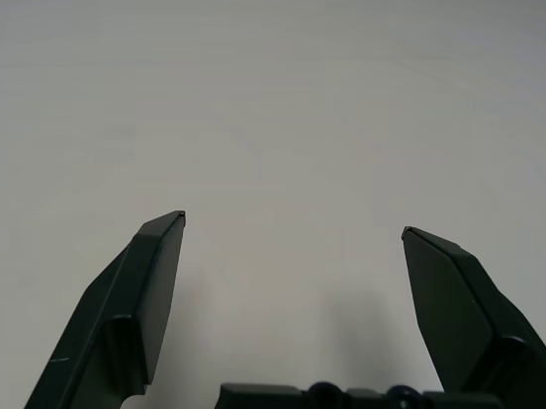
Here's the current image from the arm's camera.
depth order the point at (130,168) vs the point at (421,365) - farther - the point at (130,168)
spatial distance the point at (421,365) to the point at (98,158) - 218 mm
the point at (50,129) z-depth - 264 mm
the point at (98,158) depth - 248 mm
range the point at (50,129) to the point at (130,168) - 71 mm
